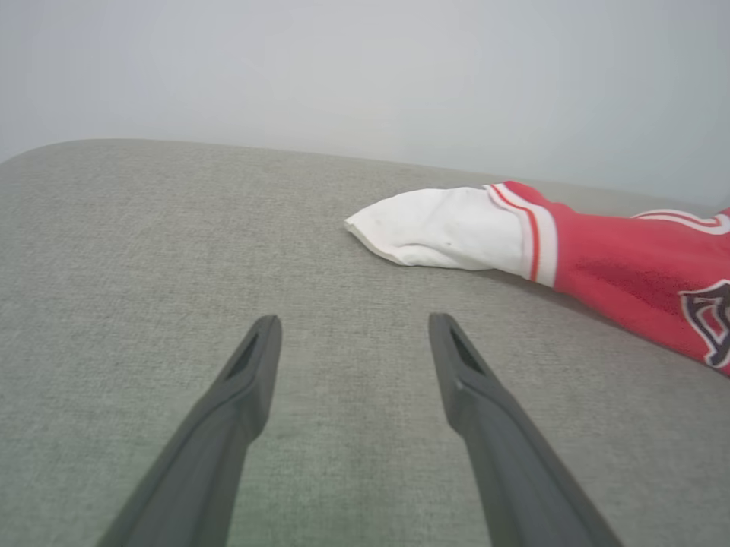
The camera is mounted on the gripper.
How far apart, point to point, are the spot at pixel (70, 255) and the spot at pixel (446, 203), in centimetres? Number only. Answer: 23.4
Are the camera and the spot at pixel (70, 255) less than 16 cm apart? Write 1 for yes and 0 for no. Answer: 0
delta depth the spot at pixel (228, 270) vs the spot at pixel (492, 425), in centimetres? Number only. Answer: 14.5
For this image, determine the depth of the spot at pixel (117, 479). Use centimetres. Number only. Answer: 13.5
How far off is the spot at pixel (147, 425) from whoever took this picture, in centimetres? Number only. Answer: 14.9
Estimate depth: the spot at pixel (78, 297). Use centimetres. Number only. Answer: 19.4
Let me know the depth of the spot at pixel (446, 203). Use centimetres. Number only. Answer: 24.3
